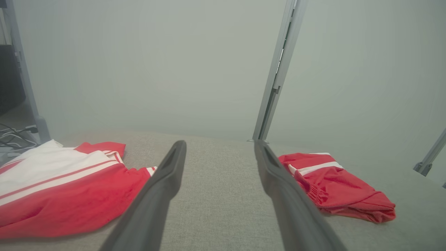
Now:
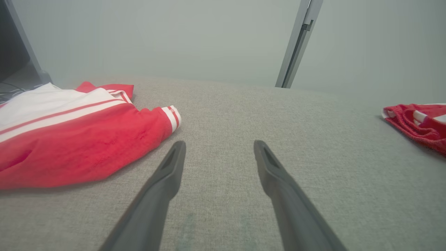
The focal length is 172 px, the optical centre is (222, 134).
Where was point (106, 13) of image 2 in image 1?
[108, 73]
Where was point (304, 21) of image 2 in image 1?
[273, 86]
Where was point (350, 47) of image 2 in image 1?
[313, 106]
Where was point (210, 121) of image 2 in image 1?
[187, 178]
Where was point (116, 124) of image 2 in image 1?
[109, 184]
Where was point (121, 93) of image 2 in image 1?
[115, 153]
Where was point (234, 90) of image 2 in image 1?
[211, 147]
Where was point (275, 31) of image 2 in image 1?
[250, 93]
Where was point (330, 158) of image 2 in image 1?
hidden
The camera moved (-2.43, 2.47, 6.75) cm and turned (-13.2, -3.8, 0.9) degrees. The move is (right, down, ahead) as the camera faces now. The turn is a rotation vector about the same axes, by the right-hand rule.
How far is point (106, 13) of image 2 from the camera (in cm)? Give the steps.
Match in image 1: (108, 73)
Lens distortion: too large to triangulate
Depth ~ 54.0 cm
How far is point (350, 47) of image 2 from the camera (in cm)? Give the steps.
Match in image 1: (313, 106)
Lens distortion: too large to triangulate
Depth ~ 60.3 cm
